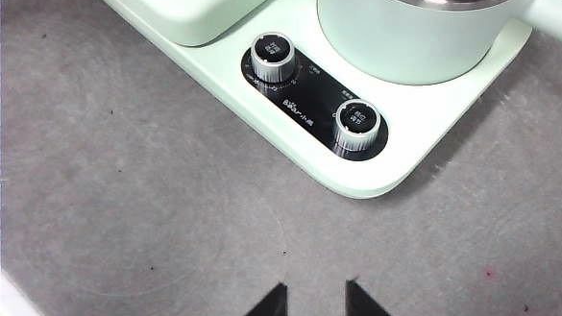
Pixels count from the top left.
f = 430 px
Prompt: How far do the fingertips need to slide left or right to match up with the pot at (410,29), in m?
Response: 0.064 m right.

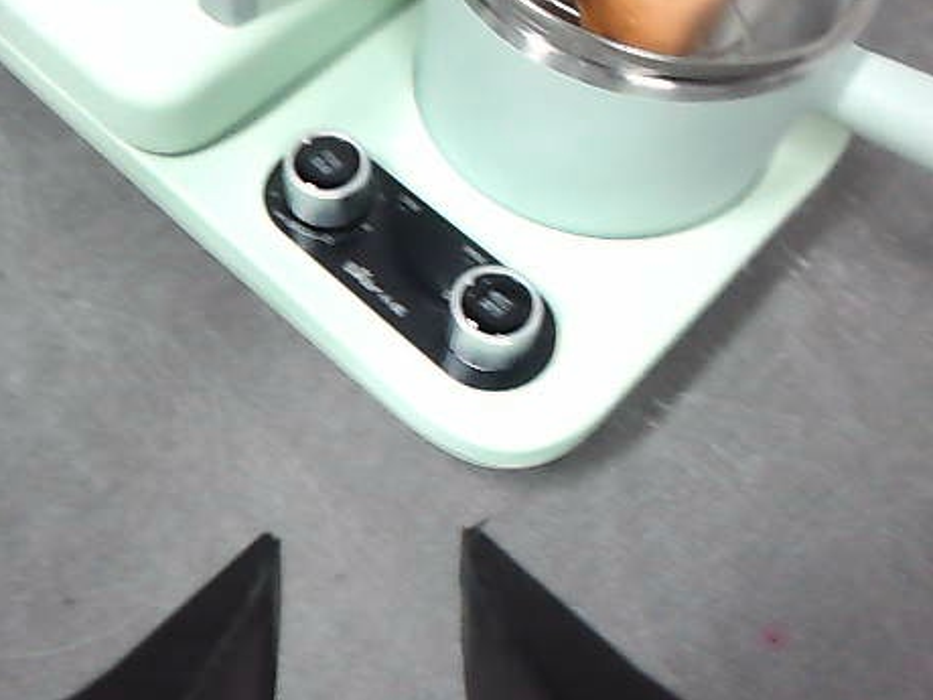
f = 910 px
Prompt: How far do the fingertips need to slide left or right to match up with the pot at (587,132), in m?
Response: 0.074 m right.

